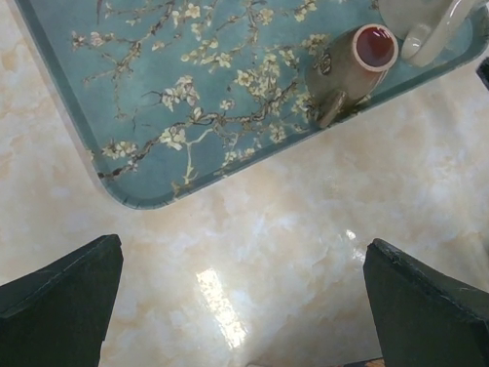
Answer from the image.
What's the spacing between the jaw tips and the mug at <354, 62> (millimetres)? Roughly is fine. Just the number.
262
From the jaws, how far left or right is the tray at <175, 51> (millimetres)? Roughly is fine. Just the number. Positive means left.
63
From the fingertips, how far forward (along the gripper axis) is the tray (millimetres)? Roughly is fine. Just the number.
296
